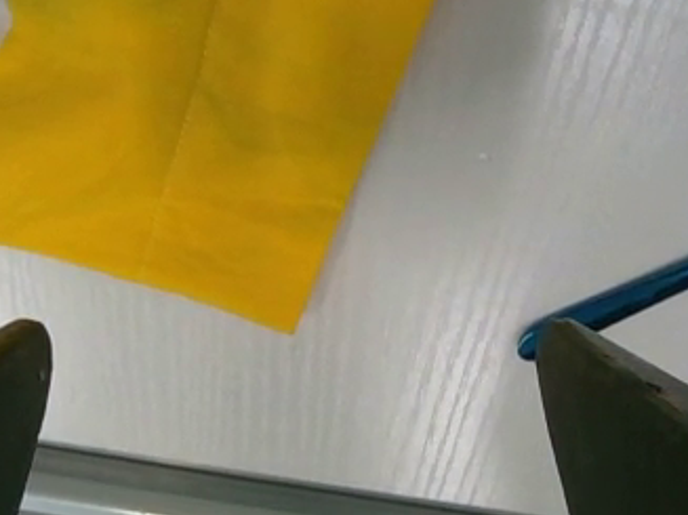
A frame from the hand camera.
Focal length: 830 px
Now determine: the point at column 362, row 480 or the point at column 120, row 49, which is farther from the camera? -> The point at column 362, row 480
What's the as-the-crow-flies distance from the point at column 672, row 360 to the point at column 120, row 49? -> Roughly 16.6 cm
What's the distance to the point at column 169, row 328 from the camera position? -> Roughly 23.6 cm
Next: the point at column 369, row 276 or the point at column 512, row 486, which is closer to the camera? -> The point at column 369, row 276
